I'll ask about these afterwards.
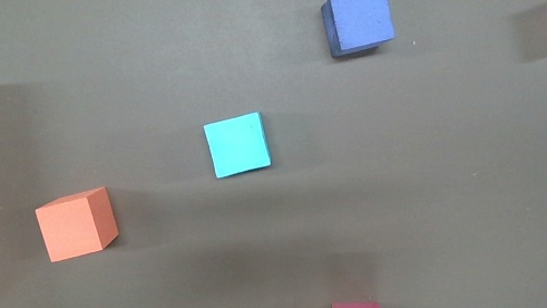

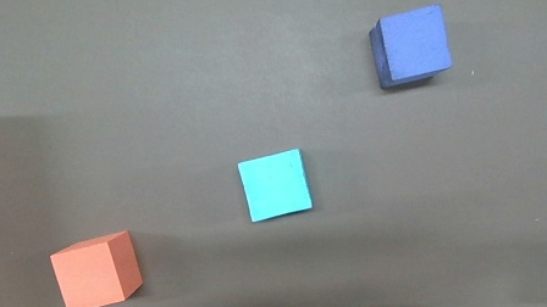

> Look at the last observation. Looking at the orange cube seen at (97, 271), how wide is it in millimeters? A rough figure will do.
83 mm
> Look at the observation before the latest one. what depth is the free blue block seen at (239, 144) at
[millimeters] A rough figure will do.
466 mm
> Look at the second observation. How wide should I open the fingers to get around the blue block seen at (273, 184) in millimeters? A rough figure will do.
62 mm
